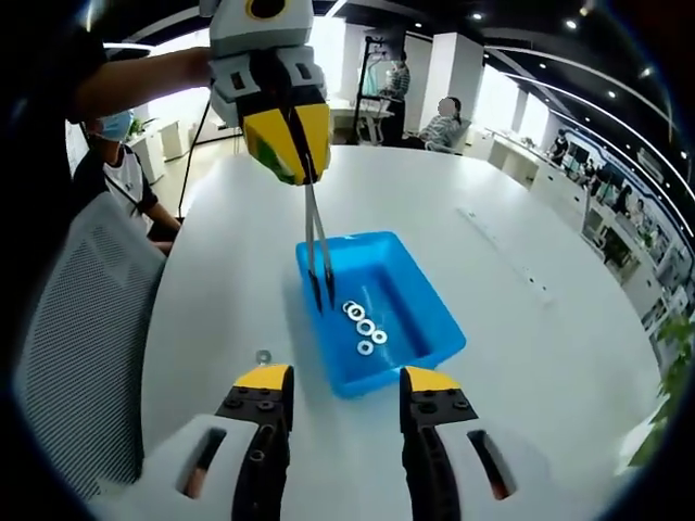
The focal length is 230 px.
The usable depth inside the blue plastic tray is 5.1 cm.
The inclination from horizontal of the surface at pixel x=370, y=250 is 81 deg.
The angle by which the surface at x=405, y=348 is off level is 1 deg.
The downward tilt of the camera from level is 43 deg.
